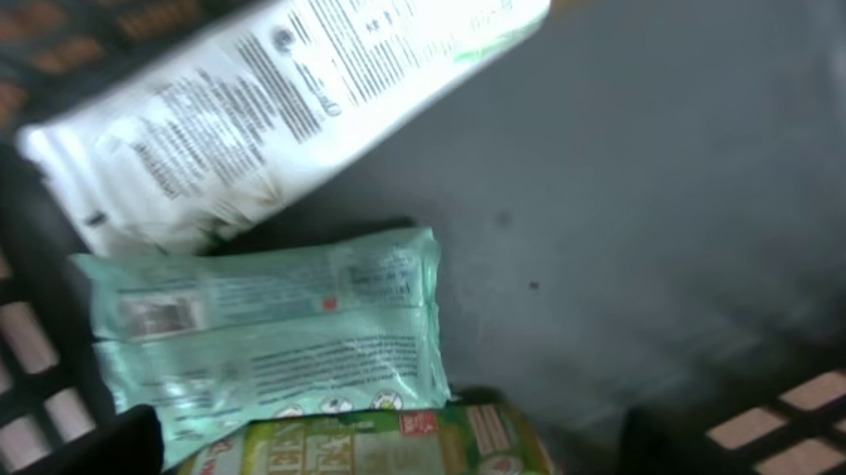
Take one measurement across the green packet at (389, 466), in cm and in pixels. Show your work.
True size ≈ 13.4 cm
Endpoints: (182, 466), (551, 466)
Size in pixels = 551 − 182 = 369 px
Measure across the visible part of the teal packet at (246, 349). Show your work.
True size ≈ 12.2 cm
Endpoints: (101, 361), (436, 334)
Size in pixels = √((436 − 101)² + (361 − 334)²) = 336 px
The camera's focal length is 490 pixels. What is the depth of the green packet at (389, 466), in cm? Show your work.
Depth = focal length × true size / size in pixels = 490 × 13.4 / 369 = 17.8 cm
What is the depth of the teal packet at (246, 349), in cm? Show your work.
Depth = focal length × true size / size in pixels = 490 × 12.2 / 336 = 17.8 cm
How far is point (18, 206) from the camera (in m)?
0.177
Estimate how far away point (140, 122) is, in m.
0.164
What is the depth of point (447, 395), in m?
0.192
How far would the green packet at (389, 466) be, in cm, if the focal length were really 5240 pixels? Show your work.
Depth = focal length × true size / size in pixels = 5240 × 13.4 / 369 = 190.3 cm
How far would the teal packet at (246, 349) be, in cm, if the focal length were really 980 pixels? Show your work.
Depth = focal length × true size / size in pixels = 980 × 12.2 / 336 = 35.6 cm
